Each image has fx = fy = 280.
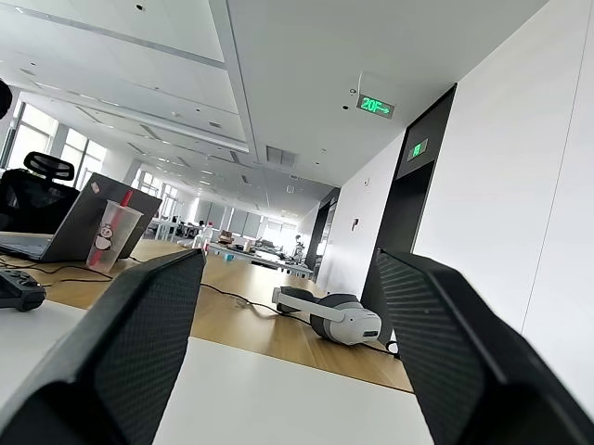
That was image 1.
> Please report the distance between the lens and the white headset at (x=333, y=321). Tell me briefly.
Close to 608mm.
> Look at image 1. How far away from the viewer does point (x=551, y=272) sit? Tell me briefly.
The depth is 1099mm.
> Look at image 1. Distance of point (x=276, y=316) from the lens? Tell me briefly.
About 726mm from the camera.
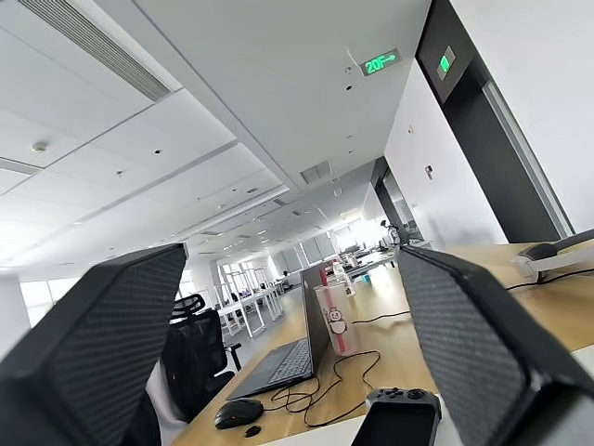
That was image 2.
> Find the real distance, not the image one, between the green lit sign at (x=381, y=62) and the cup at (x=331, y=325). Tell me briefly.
Best guess: 2400mm.
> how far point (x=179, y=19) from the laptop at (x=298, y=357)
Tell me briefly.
It's about 1895mm.
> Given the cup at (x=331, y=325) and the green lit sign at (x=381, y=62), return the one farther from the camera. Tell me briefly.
The green lit sign.
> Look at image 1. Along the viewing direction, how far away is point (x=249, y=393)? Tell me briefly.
Around 336mm.
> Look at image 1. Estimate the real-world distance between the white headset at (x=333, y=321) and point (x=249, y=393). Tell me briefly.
My estimate is 305mm.
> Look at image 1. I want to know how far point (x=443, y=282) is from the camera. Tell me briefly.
Looks like 70mm.
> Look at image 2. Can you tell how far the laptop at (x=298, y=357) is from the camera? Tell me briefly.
Roughly 780mm from the viewpoint.
